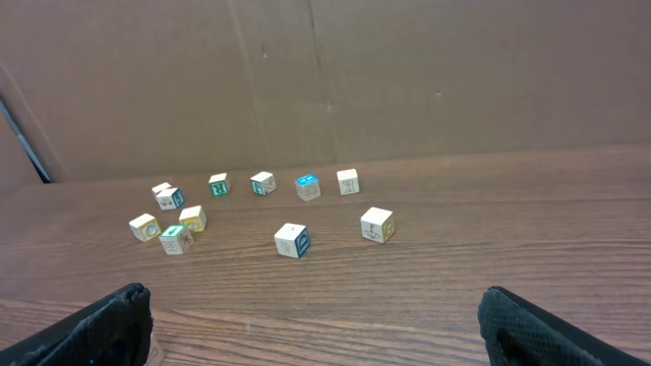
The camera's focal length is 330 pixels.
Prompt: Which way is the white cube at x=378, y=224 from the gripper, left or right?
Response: right

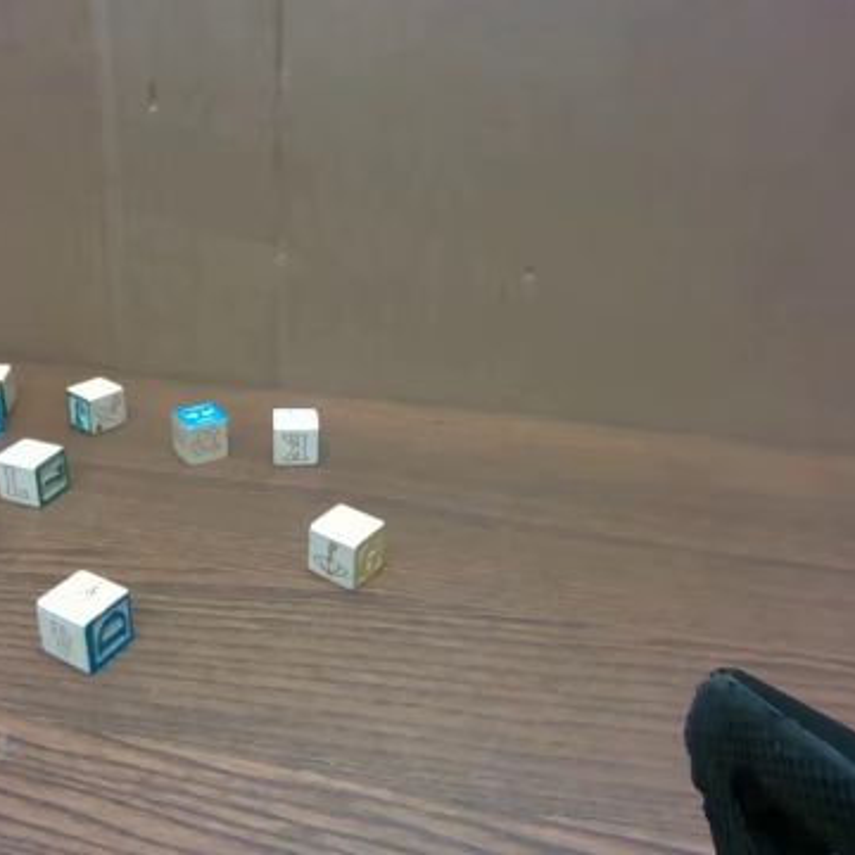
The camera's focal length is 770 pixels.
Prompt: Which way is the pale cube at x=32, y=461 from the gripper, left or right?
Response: left

